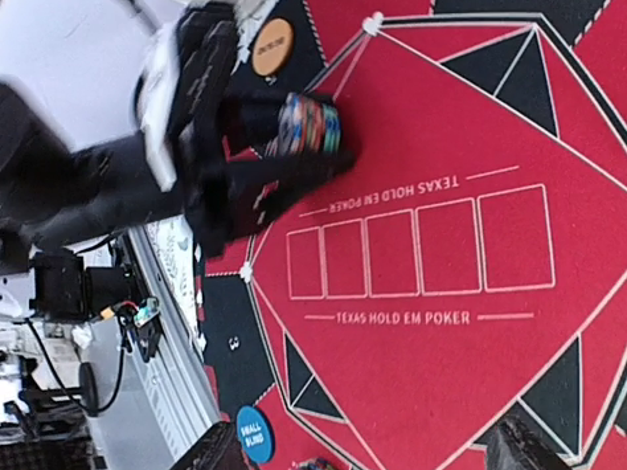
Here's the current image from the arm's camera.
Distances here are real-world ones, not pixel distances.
measured distance the point at <500, 407> to the point at <527, 170>	112 millimetres
measured distance the point at <615, 385> to the point at <66, 163>	272 millimetres
measured distance the point at <398, 338> to the point at <496, 269>	70 millimetres
the point at <66, 163> camera depth	203 millimetres
